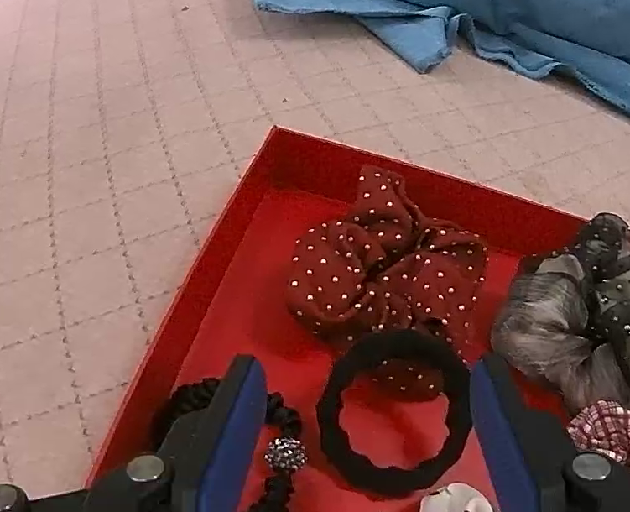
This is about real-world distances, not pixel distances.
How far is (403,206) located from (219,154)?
0.118 metres

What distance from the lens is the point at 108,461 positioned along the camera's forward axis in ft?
0.432

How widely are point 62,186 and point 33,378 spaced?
0.114m

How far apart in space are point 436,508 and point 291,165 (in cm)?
17.1

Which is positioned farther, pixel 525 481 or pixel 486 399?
pixel 486 399

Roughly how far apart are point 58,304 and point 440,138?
0.820 ft

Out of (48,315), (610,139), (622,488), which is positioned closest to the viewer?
(622,488)

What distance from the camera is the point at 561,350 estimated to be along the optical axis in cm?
18.2

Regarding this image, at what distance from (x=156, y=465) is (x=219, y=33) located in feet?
1.218

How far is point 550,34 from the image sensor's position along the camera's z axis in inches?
17.07

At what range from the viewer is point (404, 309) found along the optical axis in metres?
0.194

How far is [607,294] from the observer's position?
18.9cm

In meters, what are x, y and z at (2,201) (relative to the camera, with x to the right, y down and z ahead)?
(-0.167, -0.027, 0.238)

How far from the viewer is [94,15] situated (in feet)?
1.273

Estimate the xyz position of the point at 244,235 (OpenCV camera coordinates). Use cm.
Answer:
(-3.2, -0.9, 23.6)

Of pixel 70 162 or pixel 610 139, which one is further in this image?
pixel 610 139

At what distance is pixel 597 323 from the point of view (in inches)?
7.22

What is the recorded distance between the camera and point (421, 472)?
0.161 meters

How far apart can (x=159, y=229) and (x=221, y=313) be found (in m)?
0.060

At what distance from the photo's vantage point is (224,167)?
0.275m

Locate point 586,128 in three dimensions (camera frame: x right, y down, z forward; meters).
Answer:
(0.223, -0.106, 0.375)

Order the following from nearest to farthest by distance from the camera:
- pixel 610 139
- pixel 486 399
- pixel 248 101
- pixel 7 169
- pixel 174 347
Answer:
pixel 486 399
pixel 174 347
pixel 7 169
pixel 248 101
pixel 610 139

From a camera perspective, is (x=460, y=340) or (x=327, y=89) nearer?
(x=460, y=340)
